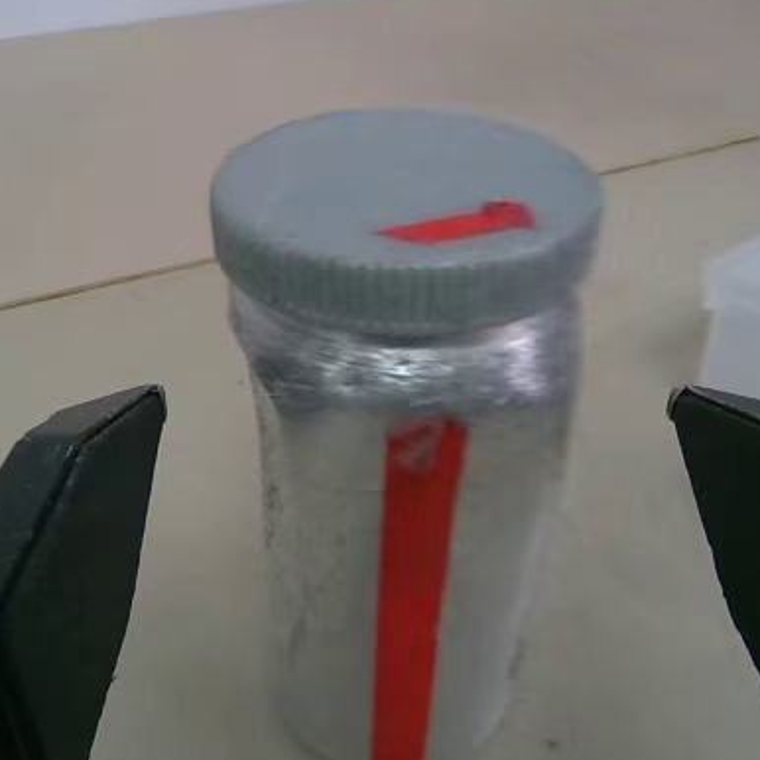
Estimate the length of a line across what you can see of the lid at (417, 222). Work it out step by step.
Physical span ≈ 4.3 cm
Edges: (213, 222), (597, 222)
Apparent span = 597 − 213 = 384 px
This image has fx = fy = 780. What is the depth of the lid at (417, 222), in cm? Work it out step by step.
Distance = focal length × physical span ÷ apparent span = 780 × 4.3 ÷ 384 = 8.7 cm
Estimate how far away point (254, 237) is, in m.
0.083
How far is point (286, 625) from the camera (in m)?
0.124
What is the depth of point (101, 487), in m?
0.079
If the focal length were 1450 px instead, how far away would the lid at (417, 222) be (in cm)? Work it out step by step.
Distance = focal length × physical span ÷ apparent span = 1450 × 4.3 ÷ 384 = 16.2 cm
